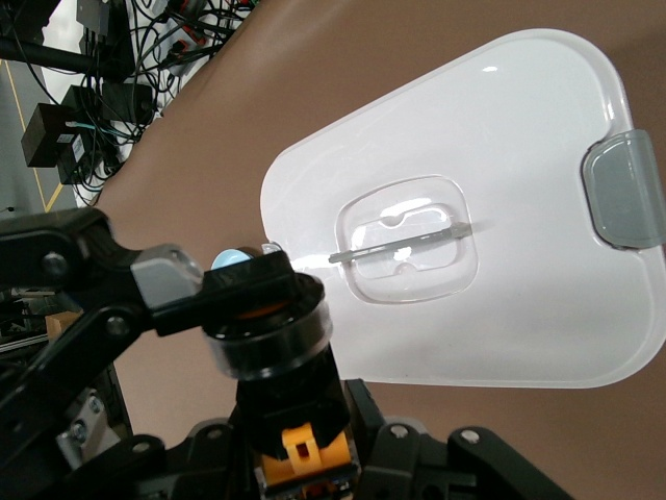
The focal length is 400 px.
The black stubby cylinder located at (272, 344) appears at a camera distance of 11 centimetres.
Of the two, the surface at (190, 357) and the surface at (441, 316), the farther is the surface at (190, 357).
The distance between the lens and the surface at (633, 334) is 25 centimetres.
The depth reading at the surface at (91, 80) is 97 centimetres.
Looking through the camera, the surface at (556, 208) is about 26 centimetres away.
